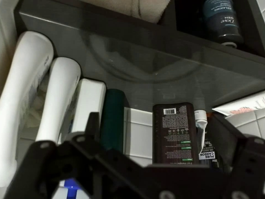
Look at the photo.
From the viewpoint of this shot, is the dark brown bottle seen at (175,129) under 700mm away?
Yes.

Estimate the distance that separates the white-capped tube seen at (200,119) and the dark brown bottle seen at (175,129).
6.9cm.

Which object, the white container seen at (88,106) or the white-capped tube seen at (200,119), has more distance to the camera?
The white-capped tube.

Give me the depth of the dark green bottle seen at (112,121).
35.5cm.

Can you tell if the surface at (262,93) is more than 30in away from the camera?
No.

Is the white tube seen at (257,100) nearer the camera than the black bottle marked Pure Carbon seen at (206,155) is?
Yes.

